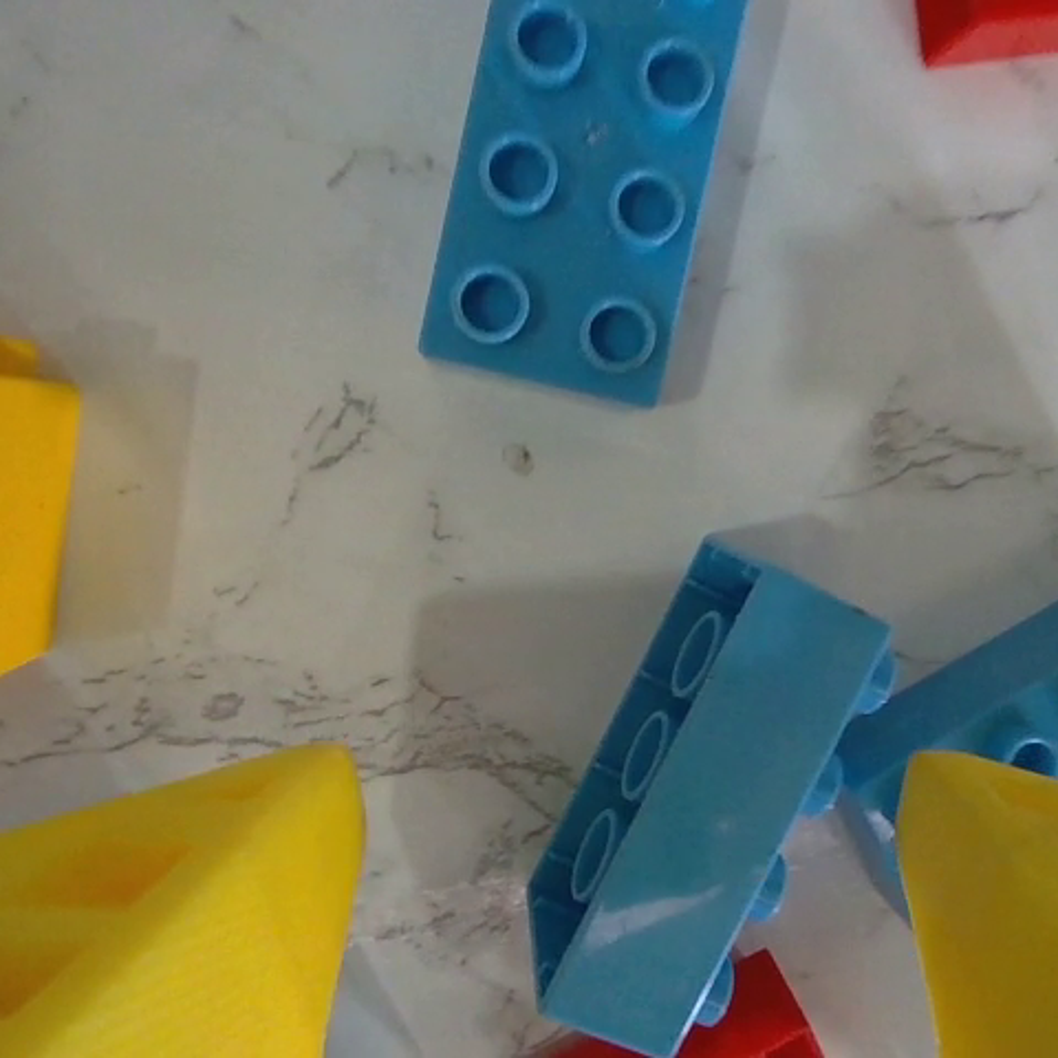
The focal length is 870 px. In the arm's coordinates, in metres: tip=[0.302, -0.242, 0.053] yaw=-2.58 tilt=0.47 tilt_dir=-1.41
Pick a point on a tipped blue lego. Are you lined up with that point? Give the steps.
Tipped blue lego: at (704, 816)
Going straight down, the gripper lands at: (583, 692)
Error right in the picture ≈ 0.010 m
Error up in the picture ≈ -0.008 m
Picture right, in the arm's axes = (cos(yaw), sin(yaw)) = (cos(-2.58), sin(-2.58)) = (-0.846, -0.533)
Picture up, in the arm's axes = (-sin(yaw), cos(yaw)) = (0.533, -0.846)
Move = error right × picture right + error up × picture up = 0.010 × (-0.846, -0.533) + (-0.008) × (0.533, -0.846) = (-0.013, 0.001) m
Goal = tip + move = (0.302, -0.242) + (-0.013, 0.001) = (0.289, -0.241) m
Distance to move = √((-0.013)² + 0.001²) = 0.013 m
Lined up (within 0.02 m)? 0.013 < 0.02, so yes
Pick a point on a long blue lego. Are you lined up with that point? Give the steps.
Long blue lego: at (583, 188)
Going straight down, the gripper lands at: (583, 692)
Error right in the picture ≈ -0.004 m
Error up in the picture ≈ 0.070 m
Picture right, in the arm's axes = (cos(yaw), sin(yaw)) = (cos(-2.58), sin(-2.58)) = (-0.846, -0.533)
Picture up, in the arm's axes = (-sin(yaw), cos(yaw)) = (0.533, -0.846)
Move = error right × picture right + error up × picture up = -0.004 × (-0.846, -0.533) + 0.070 × (0.533, -0.846) = (0.041, -0.057) m
Goal = tip + move = (0.302, -0.242) + (0.041, -0.057) = (0.343, -0.299) m
Distance to move = √(0.041² + (-0.057)²) = 0.070 m
Lined up (within 0.02 m)? 0.070 ≥ 0.02, so no
